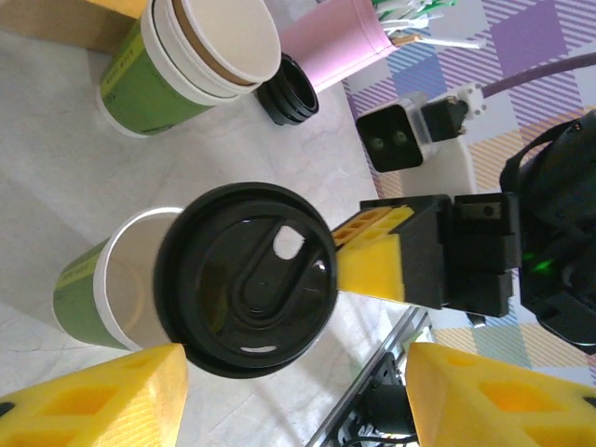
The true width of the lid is 0.079 m.
